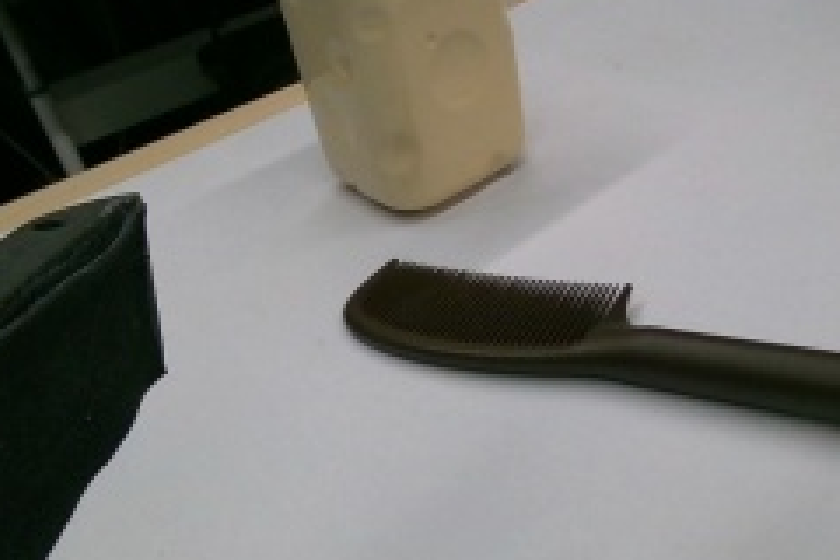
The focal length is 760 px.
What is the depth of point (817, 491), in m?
0.198
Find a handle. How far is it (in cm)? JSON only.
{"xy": [803, 383], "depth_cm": 21.0}
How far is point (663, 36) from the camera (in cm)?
50.2
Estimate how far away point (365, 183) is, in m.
0.354
